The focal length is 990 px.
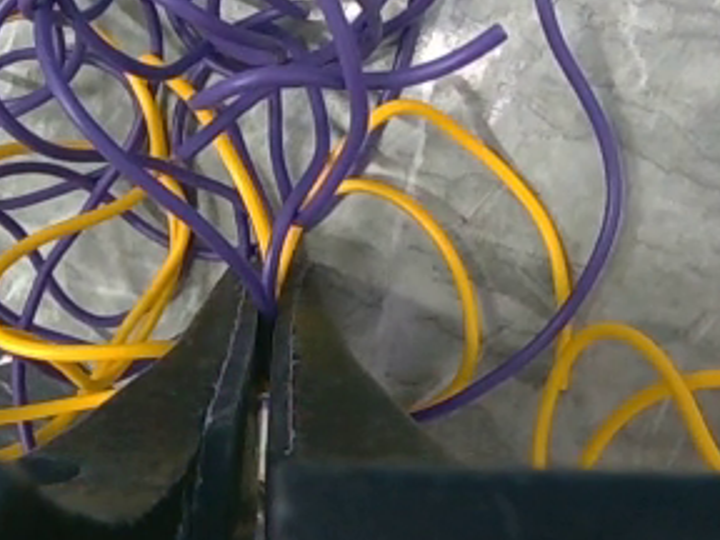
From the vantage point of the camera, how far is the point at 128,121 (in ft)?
0.507

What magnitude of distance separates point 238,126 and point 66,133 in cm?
3.4

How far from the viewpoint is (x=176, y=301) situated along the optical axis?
16.2 cm

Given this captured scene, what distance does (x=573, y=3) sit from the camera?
124 millimetres

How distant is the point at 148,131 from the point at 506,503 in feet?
0.402

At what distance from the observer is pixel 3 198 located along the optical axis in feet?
0.550

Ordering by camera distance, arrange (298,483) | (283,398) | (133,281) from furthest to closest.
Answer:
(133,281) > (283,398) > (298,483)

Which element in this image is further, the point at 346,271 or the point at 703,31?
the point at 346,271

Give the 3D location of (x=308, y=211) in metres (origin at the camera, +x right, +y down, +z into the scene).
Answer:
(-0.007, -0.008, 0.131)

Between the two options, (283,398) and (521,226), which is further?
(521,226)

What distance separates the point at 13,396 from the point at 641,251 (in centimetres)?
11.2

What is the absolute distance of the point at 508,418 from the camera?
14.6 centimetres

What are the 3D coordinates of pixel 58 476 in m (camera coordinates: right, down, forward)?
(-0.022, 0.015, 0.072)

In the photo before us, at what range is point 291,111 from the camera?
142 millimetres

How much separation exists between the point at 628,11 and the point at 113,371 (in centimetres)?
9.0

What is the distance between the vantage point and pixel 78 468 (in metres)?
0.076

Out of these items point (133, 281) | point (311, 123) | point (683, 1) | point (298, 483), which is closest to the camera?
point (298, 483)

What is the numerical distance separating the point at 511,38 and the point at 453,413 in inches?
2.21

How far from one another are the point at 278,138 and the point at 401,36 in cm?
2.4

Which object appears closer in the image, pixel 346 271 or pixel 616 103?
pixel 616 103

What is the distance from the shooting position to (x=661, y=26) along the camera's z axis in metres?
0.121

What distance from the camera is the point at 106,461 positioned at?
7.7 cm

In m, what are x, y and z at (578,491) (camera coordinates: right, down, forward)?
(0.007, 0.007, 0.034)
